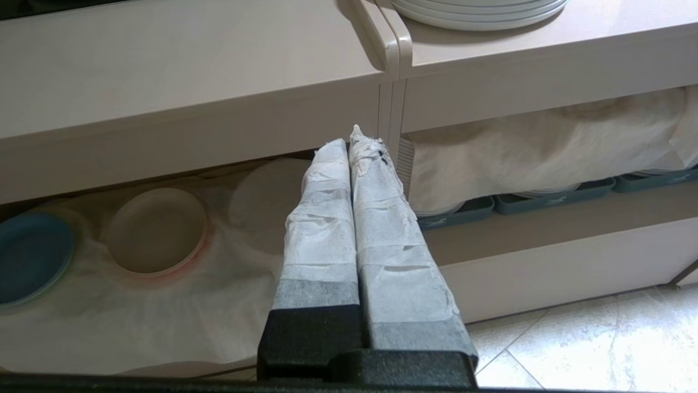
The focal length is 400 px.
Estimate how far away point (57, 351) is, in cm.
74.0
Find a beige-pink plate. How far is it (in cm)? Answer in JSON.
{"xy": [155, 231], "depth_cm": 80.1}
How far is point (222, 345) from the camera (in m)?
0.792
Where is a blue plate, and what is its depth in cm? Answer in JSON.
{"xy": [16, 260], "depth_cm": 77.8}
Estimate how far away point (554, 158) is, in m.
0.716
